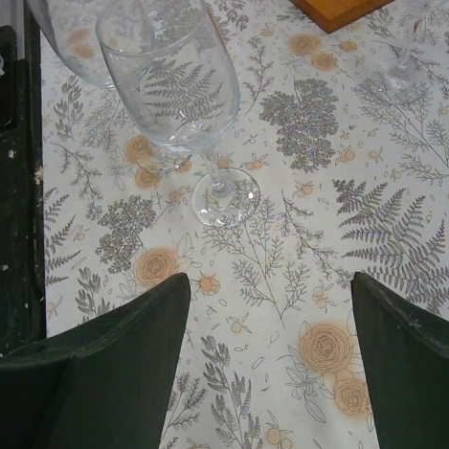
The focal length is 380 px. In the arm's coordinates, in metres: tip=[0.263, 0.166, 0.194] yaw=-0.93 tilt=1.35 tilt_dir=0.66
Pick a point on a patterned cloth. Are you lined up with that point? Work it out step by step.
Patterned cloth: pixel (427, 195)
Spot straight below the gripper: (288, 357)
Gap right in the picture ≈ 0.137 m
Gap up in the picture ≈ 0.149 m
Picture right, in the arm's axes = (cos(yaw), sin(yaw)) = (cos(-0.93), sin(-0.93)) = (0.598, -0.802)
Picture up, in the arm's axes = (-sin(yaw), cos(yaw)) = (0.802, 0.598)
Move = gap right × picture right + gap up × picture up = 0.137 × (0.598, -0.802) + 0.149 × (0.802, 0.598) = (0.201, -0.021) m
Target = tip + move = (0.263, 0.166) + (0.201, -0.021) = (0.464, 0.145) m
Length of the move = √(0.201² + (-0.021)²) = 0.202 m
Lined up (within 0.02 m)? 0.202 ≥ 0.02, so no
